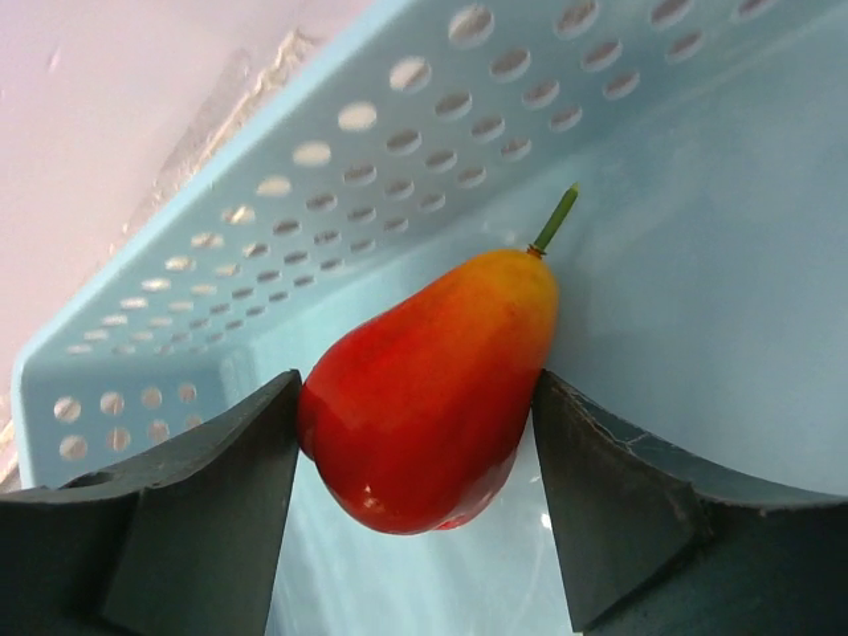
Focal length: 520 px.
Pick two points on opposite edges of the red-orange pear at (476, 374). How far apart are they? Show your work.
Real size ≈ 4.7 cm
Edge pixels: (421, 290), (519, 440)
Size in pixels = sqrt((519 - 421)^2 + (440 - 290)^2) = 179 px
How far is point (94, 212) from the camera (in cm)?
24.3
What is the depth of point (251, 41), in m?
0.200
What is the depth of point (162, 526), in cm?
6.7
